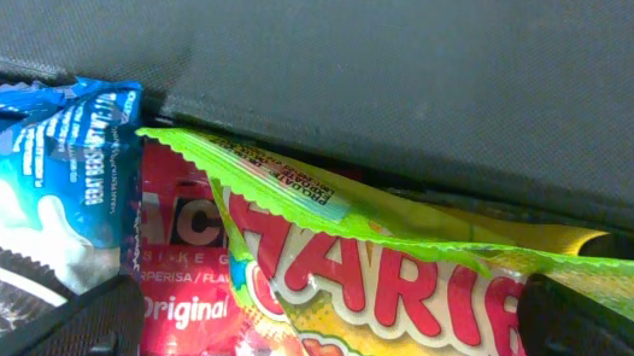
- Compute the x-y correction (tool frame, no approach) needed to point the gripper at the Oreo packet near (45, 151). Roughly is fine.
- Just 5 centimeters to the left and 4 centimeters up.
- What distance is the Oreo packet near (45, 151) from the camera at? Roughly is fine.
- It's 8 centimeters away.
